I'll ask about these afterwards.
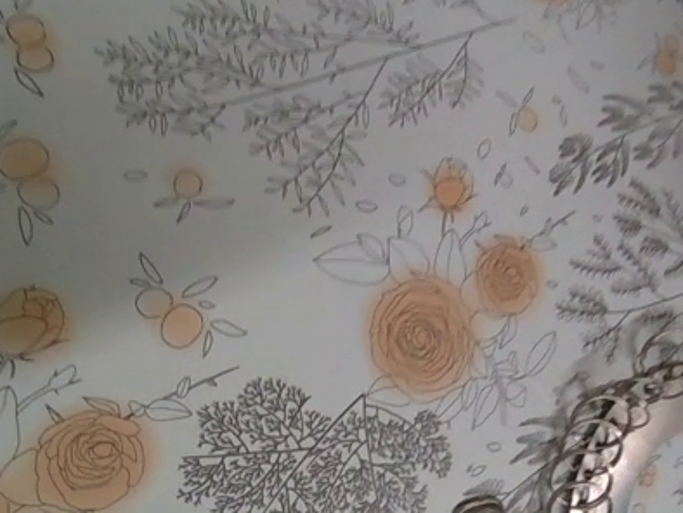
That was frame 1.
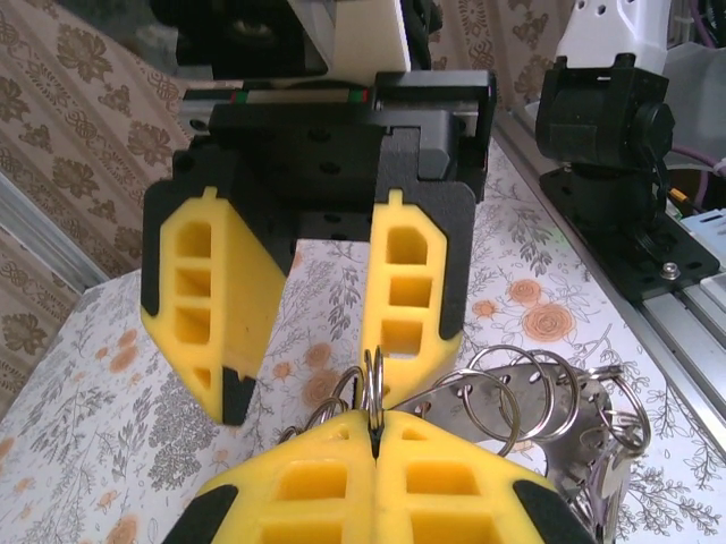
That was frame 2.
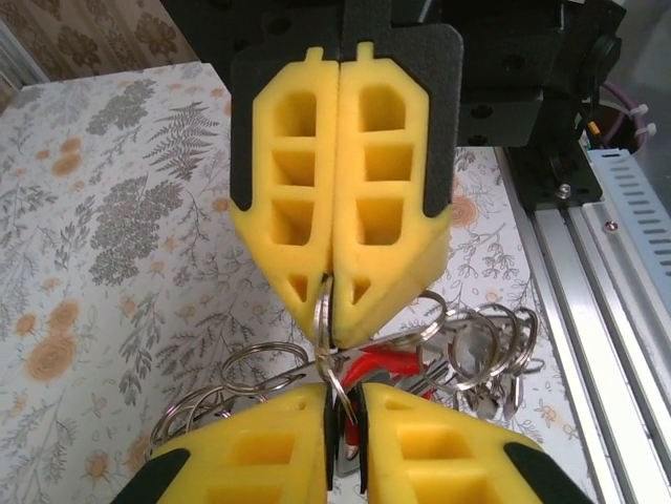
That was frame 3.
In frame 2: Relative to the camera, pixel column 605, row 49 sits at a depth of 307 mm.
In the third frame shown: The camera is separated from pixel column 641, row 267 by 336 mm.
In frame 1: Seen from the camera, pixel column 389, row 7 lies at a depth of 249 mm.
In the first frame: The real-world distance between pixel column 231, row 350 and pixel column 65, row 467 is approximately 53 mm.
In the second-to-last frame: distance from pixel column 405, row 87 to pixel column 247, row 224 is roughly 61 mm
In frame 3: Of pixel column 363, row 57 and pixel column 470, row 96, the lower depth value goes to pixel column 363, row 57.
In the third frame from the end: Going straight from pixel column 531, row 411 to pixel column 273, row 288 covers 103 mm.
